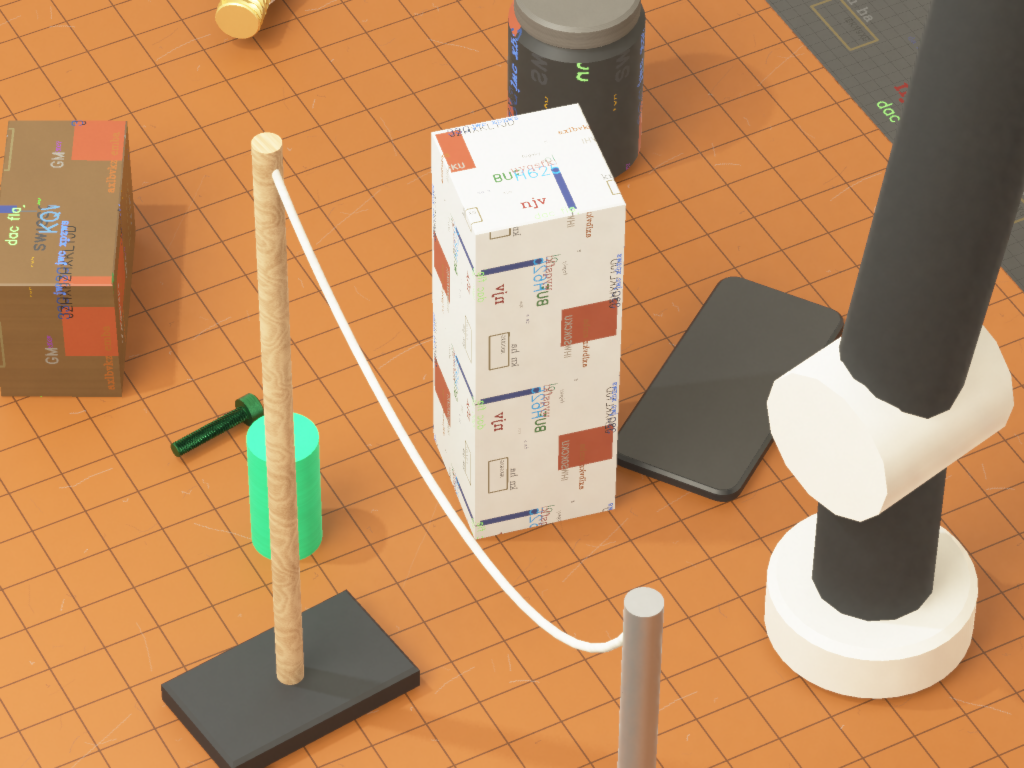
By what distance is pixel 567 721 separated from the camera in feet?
6.587

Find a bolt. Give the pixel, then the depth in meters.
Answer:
[220, 425], 2.127 meters

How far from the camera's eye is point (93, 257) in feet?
6.925

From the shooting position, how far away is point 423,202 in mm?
2256

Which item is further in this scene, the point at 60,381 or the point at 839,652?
the point at 60,381

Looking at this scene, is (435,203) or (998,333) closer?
(435,203)

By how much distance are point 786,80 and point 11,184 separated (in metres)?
0.442

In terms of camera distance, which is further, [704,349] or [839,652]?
[704,349]

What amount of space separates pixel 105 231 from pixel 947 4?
1.826 ft

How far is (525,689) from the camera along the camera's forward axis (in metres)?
2.021

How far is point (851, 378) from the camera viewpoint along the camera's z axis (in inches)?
74.91

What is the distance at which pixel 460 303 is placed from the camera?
200.5 centimetres

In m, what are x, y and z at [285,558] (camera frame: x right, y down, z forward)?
(-0.102, 0.079, 1.940)

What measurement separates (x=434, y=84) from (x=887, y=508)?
480mm

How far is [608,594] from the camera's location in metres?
2.064

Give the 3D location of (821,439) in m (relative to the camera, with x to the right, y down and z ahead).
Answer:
(0.139, 0.025, 1.924)

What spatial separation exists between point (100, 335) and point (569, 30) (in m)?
0.287

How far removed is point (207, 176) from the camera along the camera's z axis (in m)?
2.269
